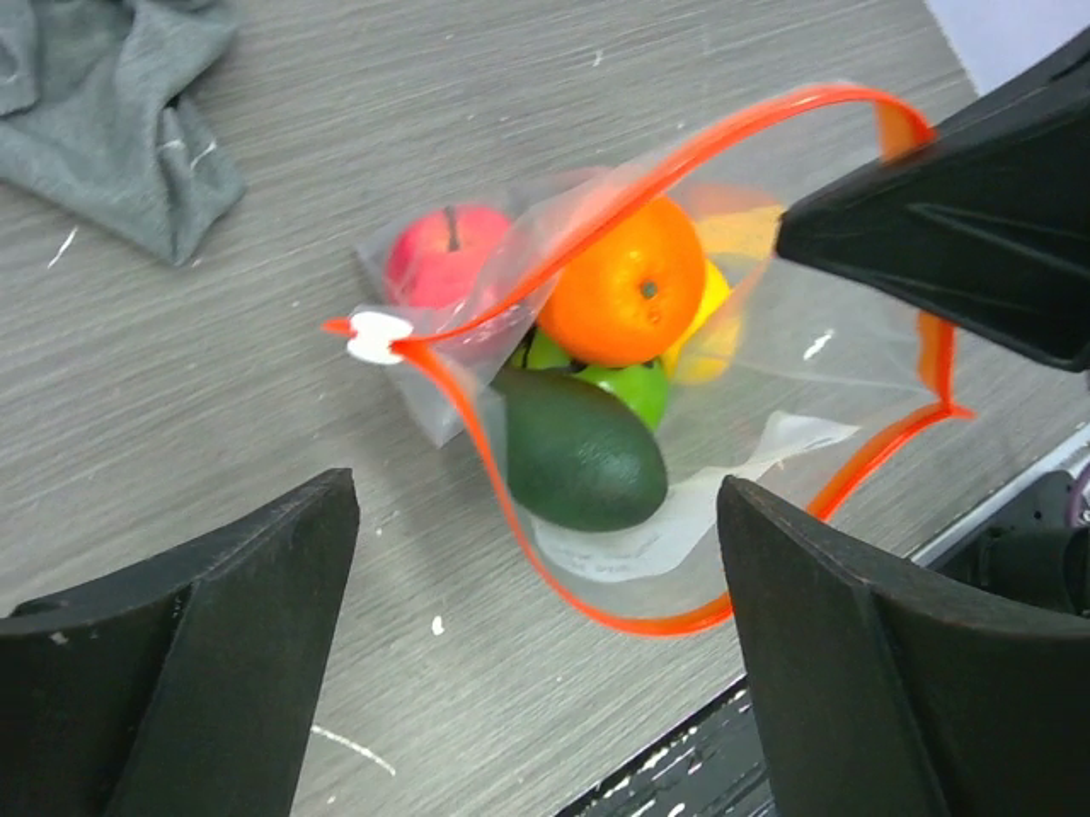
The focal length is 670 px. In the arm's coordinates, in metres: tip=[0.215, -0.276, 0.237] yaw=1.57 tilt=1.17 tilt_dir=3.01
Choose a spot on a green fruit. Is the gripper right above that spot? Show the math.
Green fruit: pixel (585, 458)
Where the gripper would land: (415, 548)
Gap right in the picture ≈ 0.047 m
Gap up in the picture ≈ 0.027 m
Picture right, in the arm's axes = (cos(yaw), sin(yaw)) = (cos(1.57), sin(1.57)) = (0.001, 1.000)
Picture up, in the arm's axes = (-sin(yaw), cos(yaw)) = (-1.000, 0.001)
Move = gap right × picture right + gap up × picture up = 0.047 × (0.001, 1.000) + 0.027 × (-1.000, 0.001) = (-0.027, 0.047) m
Goal = tip + move = (0.215, -0.276) + (-0.027, 0.047) = (0.188, -0.229) m
Length of the move = √((-0.027)² + 0.047²) = 0.054 m
Lined up (within 0.02 m)? 0.054 ≥ 0.02, so no
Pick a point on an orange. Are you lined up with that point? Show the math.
Orange: pixel (625, 297)
Where the gripper would land: (415, 548)
Gap right in the picture ≈ 0.058 m
Gap up in the picture ≈ 0.088 m
Picture right, in the arm's axes = (cos(yaw), sin(yaw)) = (cos(1.57), sin(1.57)) = (0.001, 1.000)
Picture up, in the arm's axes = (-sin(yaw), cos(yaw)) = (-1.000, 0.001)
Move = gap right × picture right + gap up × picture up = 0.058 × (0.001, 1.000) + 0.088 × (-1.000, 0.001) = (-0.088, 0.058) m
Goal = tip + move = (0.215, -0.276) + (-0.088, 0.058) = (0.127, -0.218) m
Length of the move = √((-0.088)² + 0.058²) = 0.105 m
Lined up (within 0.02 m)? 0.105 ≥ 0.02, so no
